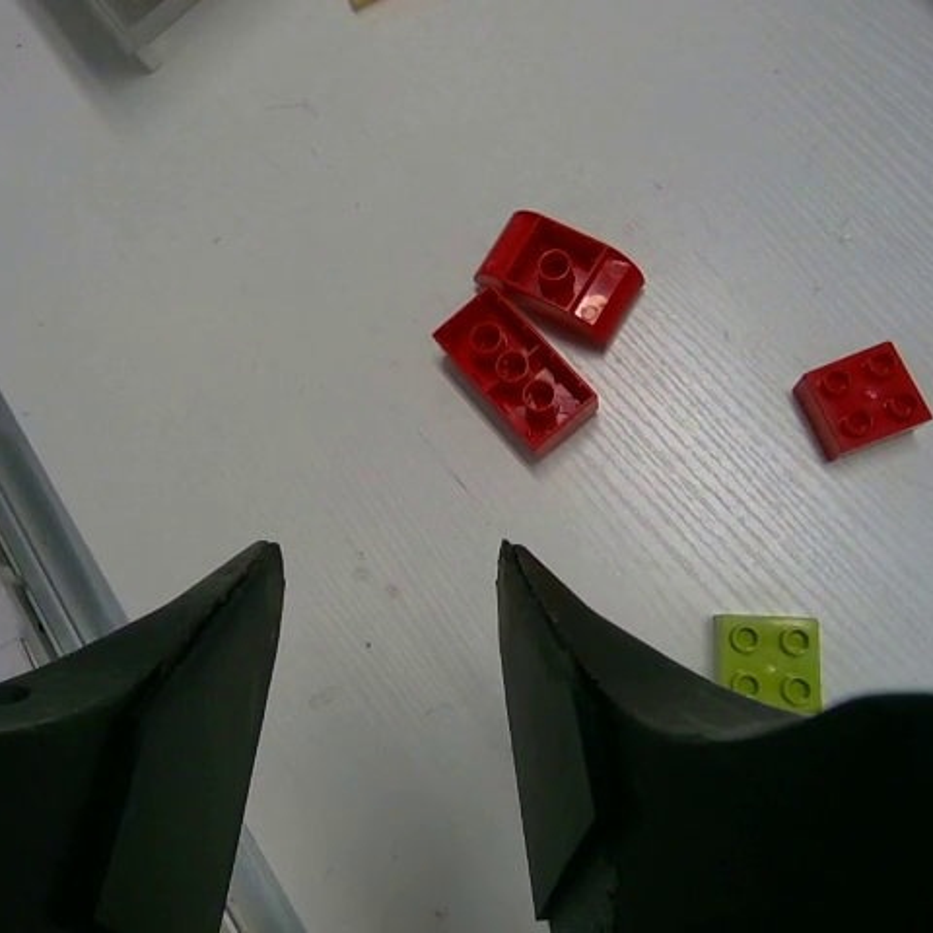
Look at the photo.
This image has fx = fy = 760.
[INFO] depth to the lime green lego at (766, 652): 26 centimetres.
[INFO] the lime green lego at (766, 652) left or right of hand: Right.
